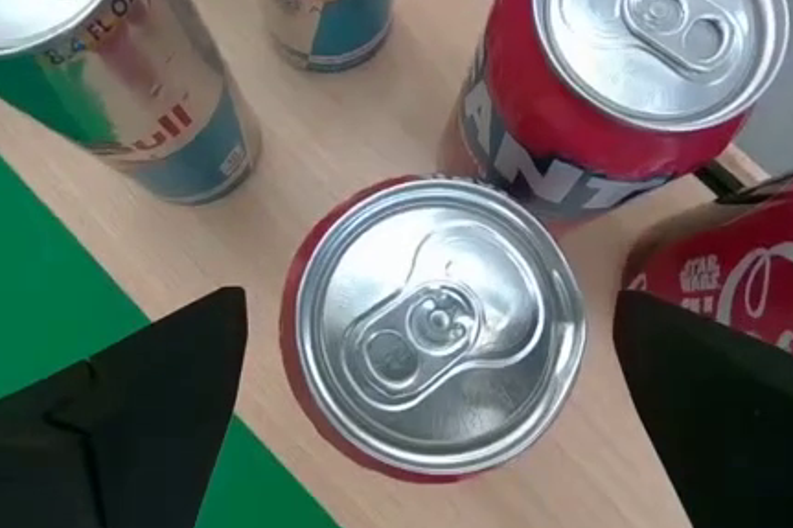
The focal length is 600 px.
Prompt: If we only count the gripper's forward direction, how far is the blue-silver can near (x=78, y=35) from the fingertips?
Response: 22 mm.

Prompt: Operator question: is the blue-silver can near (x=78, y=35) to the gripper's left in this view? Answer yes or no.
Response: Yes.

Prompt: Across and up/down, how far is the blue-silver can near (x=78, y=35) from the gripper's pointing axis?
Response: Left 67 mm, then up 47 mm.

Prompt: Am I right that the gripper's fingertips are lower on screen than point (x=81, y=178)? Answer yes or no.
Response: Yes.

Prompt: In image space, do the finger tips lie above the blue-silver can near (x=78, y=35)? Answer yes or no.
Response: No.

